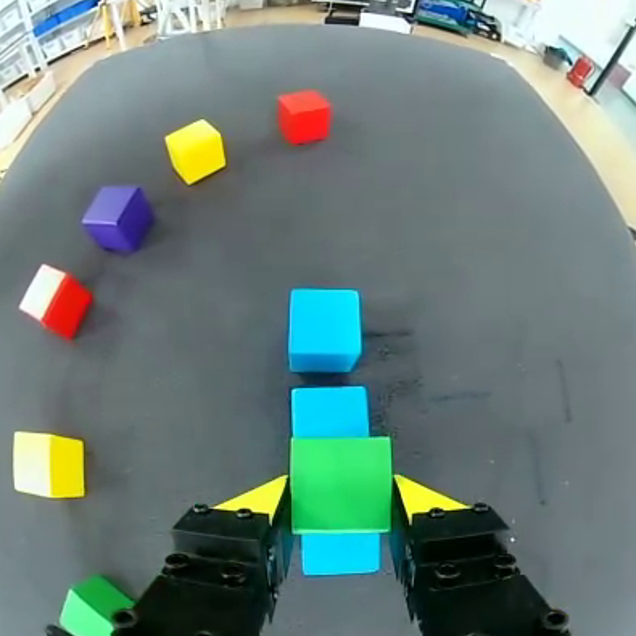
**Question:** Can you tell whether the green cube at (340,482) is broader than 10 millimetres?
A: Yes
B: No
**Answer:** A

**Question:** Quick one: depth of the green cube at (340,482)?
A: 193 millimetres
B: 411 millimetres
C: 91 millimetres
**Answer:** C

